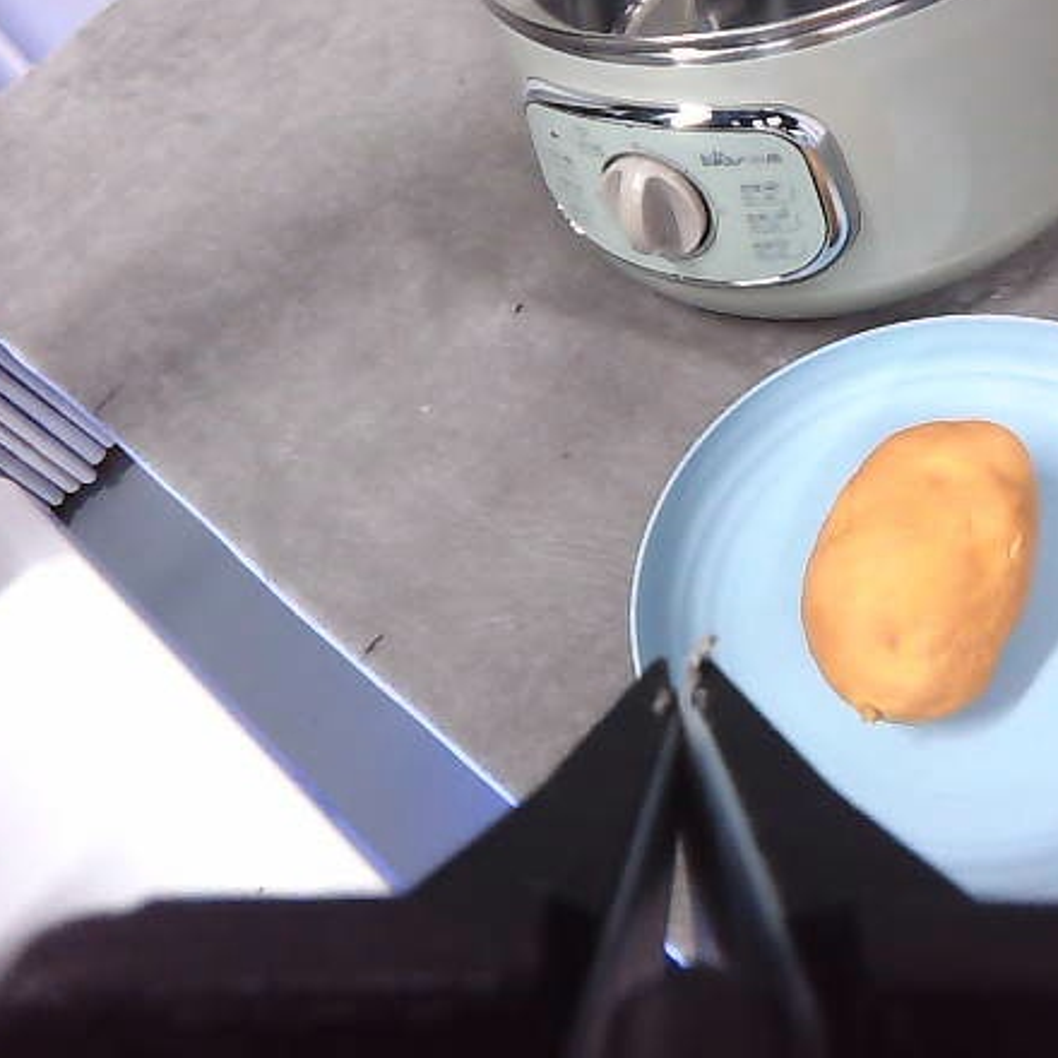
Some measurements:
**Question:** Should I advise someone starting from the sage-green steamer to search to the left in the image for the white block seen at (39, 722)?
**Answer:** yes

**Question:** Quick one: tapping the white block seen at (39, 722) to move it farther from the sage-green steamer. right or left side, as seen in the image?
**Answer:** right

**Question:** If the white block seen at (39, 722) were perfectly sharp in this shot, would any blur on the orange-brown potato come from it being behind the focus or in front of the focus?
**Answer:** in front of the focus

**Question:** For a grab at the centre of this view, which way would the grab be too far relative to the orange-brown potato, left or right?
**Answer:** left

**Question:** If the photo were read like a map with north at the top, which of the white block seen at (39, 722) or the sage-green steamer would be further south?
**Answer:** the white block

**Question:** If a loop walks image rows from top to bottom, which of the sage-green steamer or the orange-brown potato does it hit last?
**Answer:** the orange-brown potato

